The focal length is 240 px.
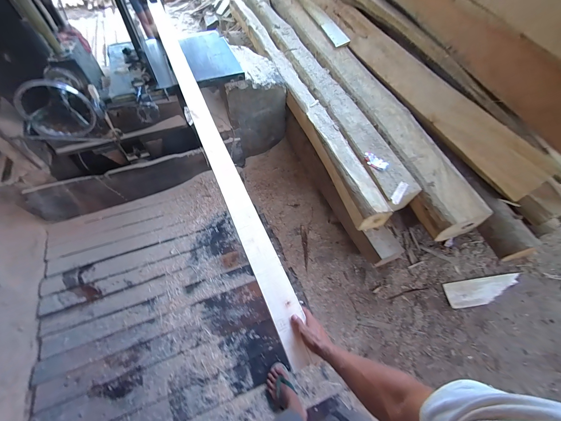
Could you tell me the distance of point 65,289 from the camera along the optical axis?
1.486m

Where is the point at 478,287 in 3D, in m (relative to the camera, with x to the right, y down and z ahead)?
(1.146, 0.445, 1.367)

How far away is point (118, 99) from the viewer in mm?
1332

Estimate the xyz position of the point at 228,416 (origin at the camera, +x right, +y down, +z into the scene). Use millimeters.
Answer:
(-259, 1027, 1175)

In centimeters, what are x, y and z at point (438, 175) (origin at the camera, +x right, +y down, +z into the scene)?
(81.3, -17.9, 121.1)

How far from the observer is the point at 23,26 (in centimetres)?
108.4

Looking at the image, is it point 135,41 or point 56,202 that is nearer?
point 135,41

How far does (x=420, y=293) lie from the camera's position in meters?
1.421

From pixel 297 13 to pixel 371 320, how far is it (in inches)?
101.57

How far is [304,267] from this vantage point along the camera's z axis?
1.620 metres

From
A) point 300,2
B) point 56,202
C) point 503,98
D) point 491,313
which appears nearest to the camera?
point 491,313

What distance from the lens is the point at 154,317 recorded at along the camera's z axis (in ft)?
4.657

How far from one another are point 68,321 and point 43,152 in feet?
3.476

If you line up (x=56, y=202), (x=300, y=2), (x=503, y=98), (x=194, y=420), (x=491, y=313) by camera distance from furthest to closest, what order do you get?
(x=300, y=2)
(x=56, y=202)
(x=503, y=98)
(x=491, y=313)
(x=194, y=420)

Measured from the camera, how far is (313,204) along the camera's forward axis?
191.8 centimetres

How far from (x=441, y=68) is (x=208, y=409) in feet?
7.717

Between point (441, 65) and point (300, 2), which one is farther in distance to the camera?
point (300, 2)

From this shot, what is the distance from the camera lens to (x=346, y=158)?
128.7cm

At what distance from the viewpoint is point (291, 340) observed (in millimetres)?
678

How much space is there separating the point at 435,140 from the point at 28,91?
6.670 feet

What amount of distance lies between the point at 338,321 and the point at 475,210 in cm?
93.4

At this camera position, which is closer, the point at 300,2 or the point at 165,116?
the point at 165,116

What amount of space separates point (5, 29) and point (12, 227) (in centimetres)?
121.3
